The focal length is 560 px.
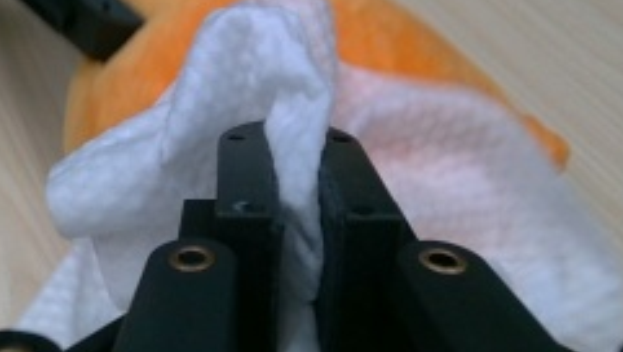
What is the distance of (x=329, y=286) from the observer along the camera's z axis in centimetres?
8.0

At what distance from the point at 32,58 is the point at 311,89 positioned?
0.20 metres

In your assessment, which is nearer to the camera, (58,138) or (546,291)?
(546,291)

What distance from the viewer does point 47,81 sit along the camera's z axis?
234 millimetres

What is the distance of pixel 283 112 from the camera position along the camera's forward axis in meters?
0.10

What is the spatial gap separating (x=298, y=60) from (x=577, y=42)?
10.42 inches

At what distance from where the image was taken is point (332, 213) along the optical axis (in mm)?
80

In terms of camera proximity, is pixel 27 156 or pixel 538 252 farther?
pixel 27 156

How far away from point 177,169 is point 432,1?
0.849ft

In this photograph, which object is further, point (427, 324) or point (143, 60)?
point (143, 60)

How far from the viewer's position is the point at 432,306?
0.210 feet

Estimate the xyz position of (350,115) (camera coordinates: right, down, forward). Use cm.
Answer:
(0.7, -1.2, 11.2)

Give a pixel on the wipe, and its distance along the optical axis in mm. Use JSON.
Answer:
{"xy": [262, 63], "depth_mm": 99}

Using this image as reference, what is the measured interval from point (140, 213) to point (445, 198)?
0.192ft

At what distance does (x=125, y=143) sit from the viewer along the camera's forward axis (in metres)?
0.09

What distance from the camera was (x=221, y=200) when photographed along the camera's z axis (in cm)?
7.5

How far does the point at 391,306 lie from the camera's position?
76 millimetres

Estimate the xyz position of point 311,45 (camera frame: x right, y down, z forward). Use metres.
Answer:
(0.000, -0.025, 0.109)

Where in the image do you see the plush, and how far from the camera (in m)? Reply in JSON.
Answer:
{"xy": [409, 34], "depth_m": 0.142}
